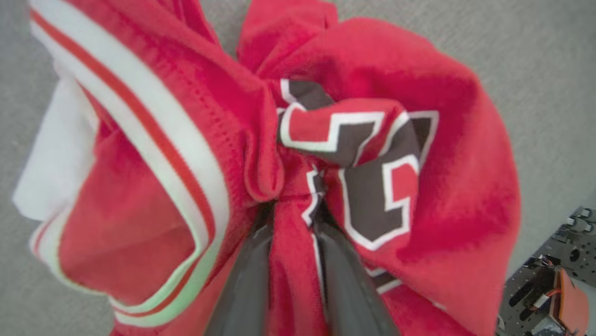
<question>More than 2 inches between the camera and the point at (450, 45)?</question>
<answer>Yes</answer>
<question>The point at (450, 45) is how far from the point at (546, 301)? Use a full sentence.</question>
<answer>The 3D distance between the point at (546, 301) and the point at (450, 45) comes to 30.8 inches.</answer>
<question>So which is further, the point at (541, 301) or the point at (344, 13)? Use a full sentence.</question>
<answer>Of the point at (541, 301) and the point at (344, 13), the camera is farther from the point at (541, 301).</answer>
<question>How far is the point at (47, 301) from me, looking through this camera? Use a full sentence.</question>
<answer>The camera is separated from the point at (47, 301) by 4.8 inches.</answer>
<question>Find the distance between the point at (546, 301) and the camera. Use a full sentence.</question>
<answer>In camera coordinates, the point at (546, 301) has a depth of 20.6 inches.</answer>
<question>Where along the depth axis is the point at (516, 105), counting from the camera? Use a full sentence.</question>
<answer>The estimated depth of the point at (516, 105) from the camera is 5.0 inches.</answer>
<question>Kindly provide the distance between the point at (344, 13) and the point at (541, 301). Use a full sentence.</question>
<answer>The real-world distance between the point at (344, 13) and the point at (541, 301) is approximately 32.3 inches.</answer>
